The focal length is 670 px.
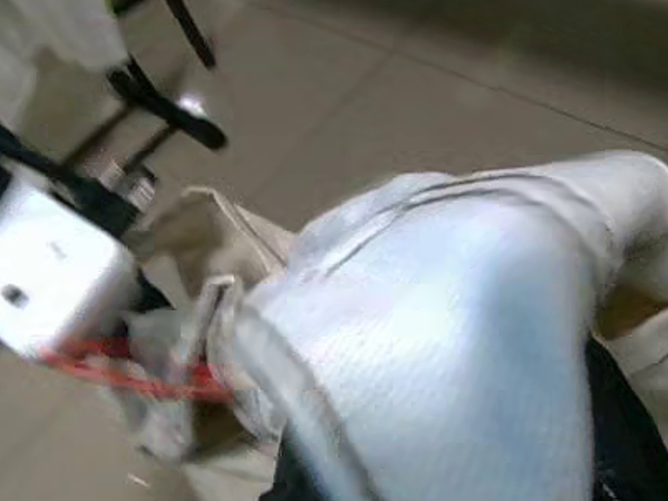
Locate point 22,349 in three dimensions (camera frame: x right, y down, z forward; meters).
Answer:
(-0.105, 0.033, 0.233)

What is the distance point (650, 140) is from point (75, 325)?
0.94m

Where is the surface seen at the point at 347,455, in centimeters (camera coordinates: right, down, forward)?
(0.1, 1.8, 6.0)

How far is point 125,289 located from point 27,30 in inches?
39.64

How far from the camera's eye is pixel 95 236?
24.6 centimetres

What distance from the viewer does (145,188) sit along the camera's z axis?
308 millimetres

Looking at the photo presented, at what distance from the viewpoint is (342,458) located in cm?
6.0

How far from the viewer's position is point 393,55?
123.2 cm

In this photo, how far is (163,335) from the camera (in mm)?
263

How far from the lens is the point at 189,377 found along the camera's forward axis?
0.837 feet

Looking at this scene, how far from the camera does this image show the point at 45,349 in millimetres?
232

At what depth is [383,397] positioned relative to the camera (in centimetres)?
6.1

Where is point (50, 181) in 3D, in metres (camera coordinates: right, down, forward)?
(-0.123, -0.030, 0.294)

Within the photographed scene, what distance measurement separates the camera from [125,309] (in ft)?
0.83
